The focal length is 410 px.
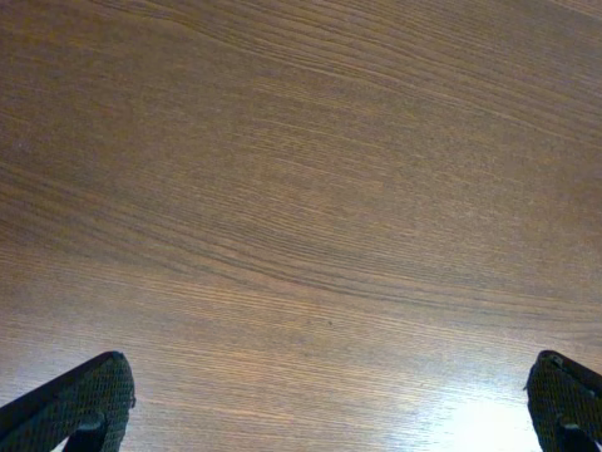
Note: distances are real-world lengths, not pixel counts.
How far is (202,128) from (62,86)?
0.098 m

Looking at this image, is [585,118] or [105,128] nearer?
[105,128]

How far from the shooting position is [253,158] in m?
0.308

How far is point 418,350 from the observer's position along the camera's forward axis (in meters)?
0.329

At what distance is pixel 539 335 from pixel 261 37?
335 millimetres

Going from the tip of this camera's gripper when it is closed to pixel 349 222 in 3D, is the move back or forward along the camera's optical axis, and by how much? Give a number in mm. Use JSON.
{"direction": "forward", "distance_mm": 222}

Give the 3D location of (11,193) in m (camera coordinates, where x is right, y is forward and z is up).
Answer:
(-0.200, 0.298, 0.022)

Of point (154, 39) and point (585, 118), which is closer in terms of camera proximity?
point (154, 39)

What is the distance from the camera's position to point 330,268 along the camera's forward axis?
1.044 ft

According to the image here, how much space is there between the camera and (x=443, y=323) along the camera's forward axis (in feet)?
1.080

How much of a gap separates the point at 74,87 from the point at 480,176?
311 millimetres

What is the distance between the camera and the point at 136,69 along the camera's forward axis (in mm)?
298

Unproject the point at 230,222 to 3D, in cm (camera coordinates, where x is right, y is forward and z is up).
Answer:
(-5.2, 31.0, 0.2)

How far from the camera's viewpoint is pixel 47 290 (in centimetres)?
30.4

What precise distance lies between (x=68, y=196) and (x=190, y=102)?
0.356ft

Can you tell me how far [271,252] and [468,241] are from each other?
161 mm

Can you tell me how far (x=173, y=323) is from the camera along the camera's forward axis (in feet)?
1.025

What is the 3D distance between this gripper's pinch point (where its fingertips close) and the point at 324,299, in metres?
0.226

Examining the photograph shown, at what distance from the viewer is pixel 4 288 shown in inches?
11.89

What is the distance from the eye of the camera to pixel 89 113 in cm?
29.8

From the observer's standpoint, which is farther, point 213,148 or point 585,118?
point 585,118

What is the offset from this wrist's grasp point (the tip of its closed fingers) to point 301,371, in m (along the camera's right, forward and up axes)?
(-0.006, 0.228, -0.081)

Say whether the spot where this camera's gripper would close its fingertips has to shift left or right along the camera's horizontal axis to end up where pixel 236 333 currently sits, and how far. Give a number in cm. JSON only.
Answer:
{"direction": "left", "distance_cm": 5.6}

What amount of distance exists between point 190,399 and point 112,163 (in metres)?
0.185

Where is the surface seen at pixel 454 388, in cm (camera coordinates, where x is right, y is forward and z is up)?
(13.0, 33.4, -13.8)
